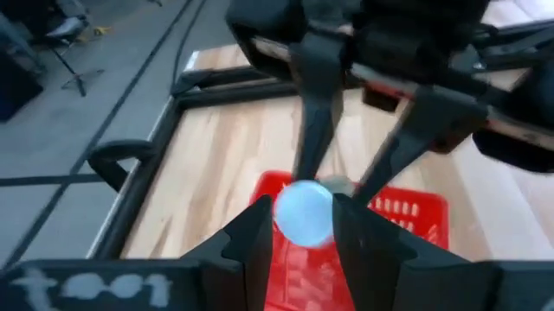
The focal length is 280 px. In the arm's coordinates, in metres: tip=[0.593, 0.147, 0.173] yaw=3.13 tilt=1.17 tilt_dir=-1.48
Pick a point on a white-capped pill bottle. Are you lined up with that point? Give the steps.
White-capped pill bottle: pixel (304, 212)
Where the gripper would land if lowered straight down: (305, 207)
Gap right in the picture ~ 0.000 m
Gap up in the picture ~ -0.007 m
Picture right, in the arm's axes = (cos(yaw), sin(yaw)) = (cos(3.13), sin(3.13)) = (-1.000, 0.012)
Picture up, in the arm's axes = (-sin(yaw), cos(yaw)) = (-0.012, -1.000)
Move = gap right * picture right + gap up * picture up = 0.000 * (-1.000, 0.012) + (-0.007) * (-0.012, -1.000) = (0.000, 0.007) m
Goal = tip + move = (0.593, 0.147) + (0.000, 0.007) = (0.593, 0.154) m
Distance to move = sqrt(0.000**2 + 0.007**2) = 0.007 m
Lined up (within 0.02 m)? 0.007 < 0.02, so yes
